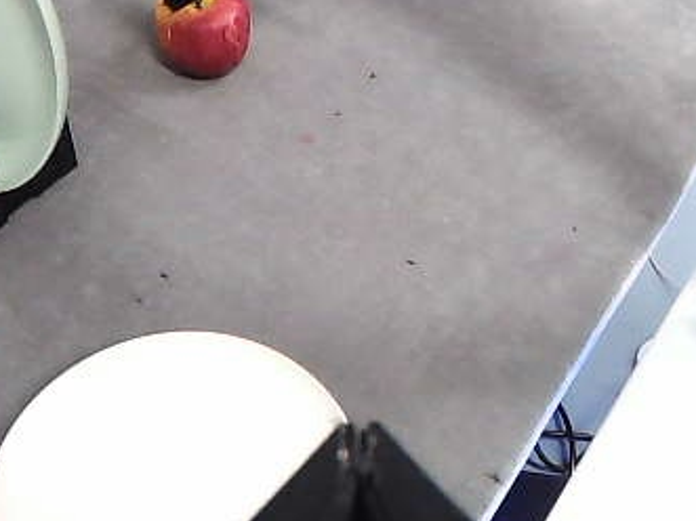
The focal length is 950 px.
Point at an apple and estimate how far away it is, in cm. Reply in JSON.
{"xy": [200, 38], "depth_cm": 69.6}
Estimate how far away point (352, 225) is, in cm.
66.3
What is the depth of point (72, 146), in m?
0.664
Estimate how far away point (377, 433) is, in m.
0.133
